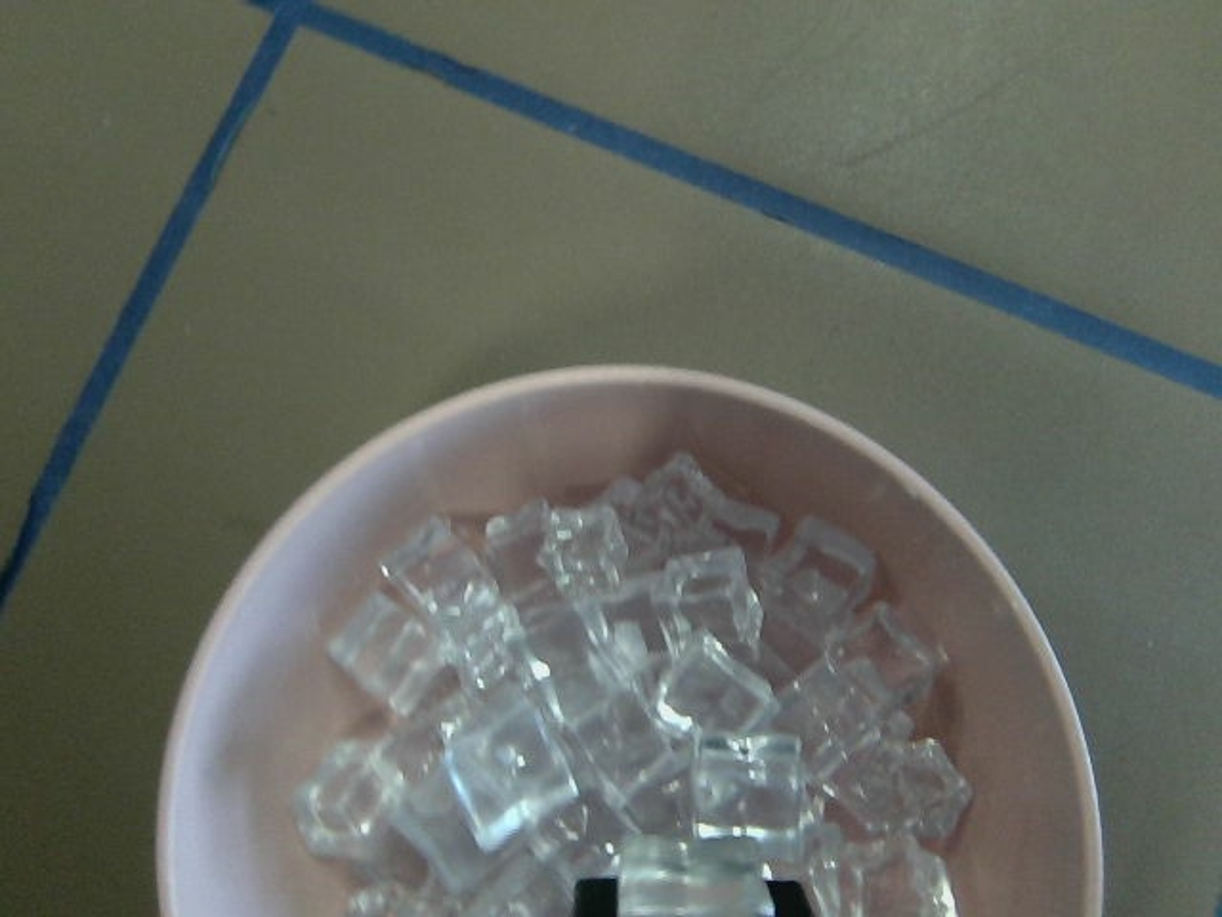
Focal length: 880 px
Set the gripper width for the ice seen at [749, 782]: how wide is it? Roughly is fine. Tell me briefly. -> 3 centimetres wide.
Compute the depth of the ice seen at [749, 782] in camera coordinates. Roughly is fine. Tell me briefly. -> Approximately 24 centimetres.
